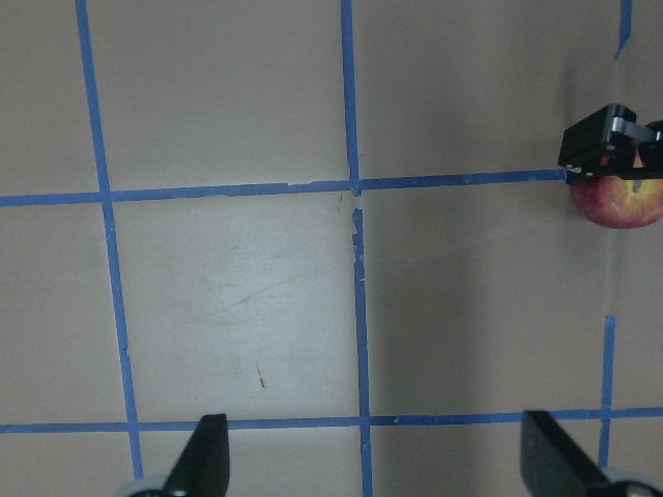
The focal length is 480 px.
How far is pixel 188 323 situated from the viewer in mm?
478

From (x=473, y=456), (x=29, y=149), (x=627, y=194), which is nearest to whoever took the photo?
(x=627, y=194)

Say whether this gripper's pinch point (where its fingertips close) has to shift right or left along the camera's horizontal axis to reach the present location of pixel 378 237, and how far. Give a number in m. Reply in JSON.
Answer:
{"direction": "right", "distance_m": 0.030}

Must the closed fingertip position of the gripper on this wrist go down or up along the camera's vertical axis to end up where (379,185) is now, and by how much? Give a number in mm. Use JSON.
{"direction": "up", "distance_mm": 118}

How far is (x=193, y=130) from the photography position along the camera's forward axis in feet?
1.463

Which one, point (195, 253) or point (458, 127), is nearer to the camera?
point (458, 127)

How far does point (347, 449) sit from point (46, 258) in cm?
35.7

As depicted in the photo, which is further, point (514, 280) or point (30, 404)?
point (30, 404)

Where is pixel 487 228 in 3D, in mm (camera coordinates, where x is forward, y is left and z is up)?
(451, -144, 21)

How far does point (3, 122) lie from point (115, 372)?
263 mm

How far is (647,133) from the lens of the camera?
0.308 m

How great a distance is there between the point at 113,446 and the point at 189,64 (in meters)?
0.394

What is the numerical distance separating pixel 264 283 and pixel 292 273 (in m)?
0.029

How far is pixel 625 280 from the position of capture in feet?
1.492

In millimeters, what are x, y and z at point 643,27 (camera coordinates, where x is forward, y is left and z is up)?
(416, -270, 195)

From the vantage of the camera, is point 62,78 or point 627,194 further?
point 62,78

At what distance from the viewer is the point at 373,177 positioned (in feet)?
1.467

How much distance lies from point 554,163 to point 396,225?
0.507 ft

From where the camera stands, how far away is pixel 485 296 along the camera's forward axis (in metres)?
0.462

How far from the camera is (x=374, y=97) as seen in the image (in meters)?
0.435

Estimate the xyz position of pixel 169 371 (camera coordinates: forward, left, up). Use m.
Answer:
(0.488, 0.167, -0.123)

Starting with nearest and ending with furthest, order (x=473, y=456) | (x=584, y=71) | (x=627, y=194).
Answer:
(x=627, y=194), (x=584, y=71), (x=473, y=456)

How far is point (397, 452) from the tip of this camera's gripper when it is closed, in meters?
0.369

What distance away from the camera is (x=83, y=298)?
0.477 m

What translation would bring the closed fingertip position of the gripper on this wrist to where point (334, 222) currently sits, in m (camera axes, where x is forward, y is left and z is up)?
(0.295, 0.013, 0.084)

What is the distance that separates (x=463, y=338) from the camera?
47.0 cm

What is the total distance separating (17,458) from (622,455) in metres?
0.631
